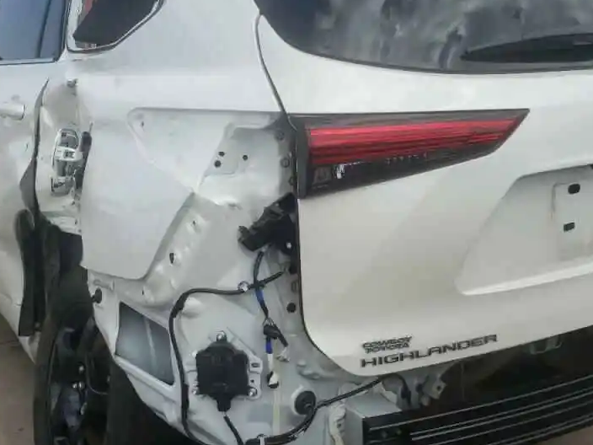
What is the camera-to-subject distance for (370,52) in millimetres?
2086

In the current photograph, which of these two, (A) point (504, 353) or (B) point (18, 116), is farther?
(B) point (18, 116)

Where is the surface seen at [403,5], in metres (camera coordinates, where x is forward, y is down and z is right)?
(2.16, -0.53, 0.26)

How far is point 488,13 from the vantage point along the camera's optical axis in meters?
2.23

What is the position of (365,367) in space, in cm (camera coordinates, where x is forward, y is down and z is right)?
(209, 34, 16)

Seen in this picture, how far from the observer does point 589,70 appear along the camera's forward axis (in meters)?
2.26

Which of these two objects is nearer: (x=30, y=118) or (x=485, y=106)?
(x=485, y=106)

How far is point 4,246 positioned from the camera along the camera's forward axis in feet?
11.5

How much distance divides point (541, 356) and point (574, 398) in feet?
0.50

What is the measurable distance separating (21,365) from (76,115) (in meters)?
2.07

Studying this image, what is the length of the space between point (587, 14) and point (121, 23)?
136 cm

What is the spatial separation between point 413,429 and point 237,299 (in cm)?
53

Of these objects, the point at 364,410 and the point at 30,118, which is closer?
the point at 364,410

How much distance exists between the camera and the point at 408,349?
2114mm

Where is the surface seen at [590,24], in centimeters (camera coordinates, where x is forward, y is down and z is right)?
(237, -54, 79)

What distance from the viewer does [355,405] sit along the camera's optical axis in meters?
2.17

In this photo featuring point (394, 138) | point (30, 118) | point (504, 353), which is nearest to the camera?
point (394, 138)

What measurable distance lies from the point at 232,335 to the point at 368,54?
2.40 ft

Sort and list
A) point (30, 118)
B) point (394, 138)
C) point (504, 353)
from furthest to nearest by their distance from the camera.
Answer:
1. point (30, 118)
2. point (504, 353)
3. point (394, 138)

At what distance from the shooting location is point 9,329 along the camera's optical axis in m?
4.82

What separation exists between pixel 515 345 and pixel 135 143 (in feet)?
3.60

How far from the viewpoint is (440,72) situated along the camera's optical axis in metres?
2.09

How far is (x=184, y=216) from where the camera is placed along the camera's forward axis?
2.11 m
